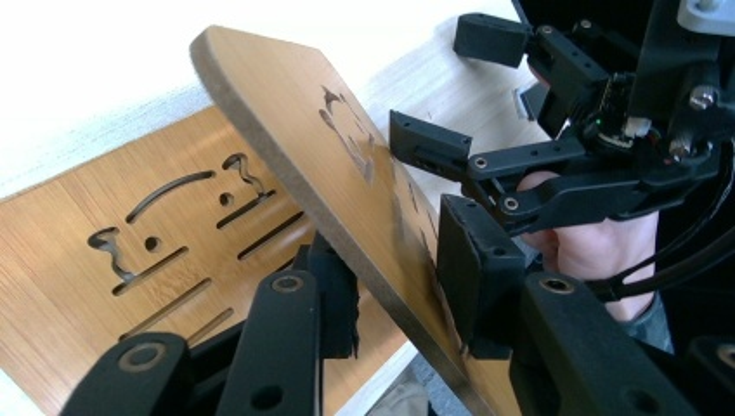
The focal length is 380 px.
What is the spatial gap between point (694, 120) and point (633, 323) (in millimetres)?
123

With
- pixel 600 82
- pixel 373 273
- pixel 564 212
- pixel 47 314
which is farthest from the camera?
pixel 600 82

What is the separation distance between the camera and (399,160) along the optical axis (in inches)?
7.22

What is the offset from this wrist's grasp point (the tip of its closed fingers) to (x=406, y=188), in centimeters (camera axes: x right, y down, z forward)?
(0.8, -1.7, 5.9)

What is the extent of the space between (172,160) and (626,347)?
150 mm

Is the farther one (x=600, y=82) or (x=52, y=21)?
(x=600, y=82)

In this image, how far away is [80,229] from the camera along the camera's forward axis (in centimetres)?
12.9

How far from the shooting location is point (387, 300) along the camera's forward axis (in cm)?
7.5

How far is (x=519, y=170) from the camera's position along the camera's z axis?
0.159 meters

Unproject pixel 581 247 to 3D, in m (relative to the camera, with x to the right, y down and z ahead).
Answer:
(0.104, 0.019, 0.183)

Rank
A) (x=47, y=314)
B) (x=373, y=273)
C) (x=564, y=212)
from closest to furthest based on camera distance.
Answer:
(x=373, y=273), (x=47, y=314), (x=564, y=212)

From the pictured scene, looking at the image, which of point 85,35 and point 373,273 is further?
point 85,35

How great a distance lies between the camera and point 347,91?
18.0cm

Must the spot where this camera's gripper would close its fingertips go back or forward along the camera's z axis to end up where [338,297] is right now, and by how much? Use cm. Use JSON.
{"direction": "back", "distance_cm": 3.4}

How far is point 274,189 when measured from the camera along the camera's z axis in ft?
0.539

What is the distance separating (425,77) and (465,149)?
78 millimetres

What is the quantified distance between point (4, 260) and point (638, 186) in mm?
226

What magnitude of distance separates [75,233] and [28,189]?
0.065ft

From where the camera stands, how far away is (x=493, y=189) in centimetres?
16.0

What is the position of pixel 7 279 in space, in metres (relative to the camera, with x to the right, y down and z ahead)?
(-0.115, 0.023, 0.120)

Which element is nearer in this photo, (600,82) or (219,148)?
(219,148)

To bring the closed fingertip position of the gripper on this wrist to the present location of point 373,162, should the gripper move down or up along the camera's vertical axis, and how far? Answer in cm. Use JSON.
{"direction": "up", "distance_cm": 2.4}

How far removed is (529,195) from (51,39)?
0.190 metres

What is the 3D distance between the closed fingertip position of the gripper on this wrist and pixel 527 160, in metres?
0.078

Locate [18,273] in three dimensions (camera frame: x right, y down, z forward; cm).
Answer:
(-11.3, 2.1, 12.1)

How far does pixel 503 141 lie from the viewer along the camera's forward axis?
248mm

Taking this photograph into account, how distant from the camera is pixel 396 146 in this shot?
0.586 feet
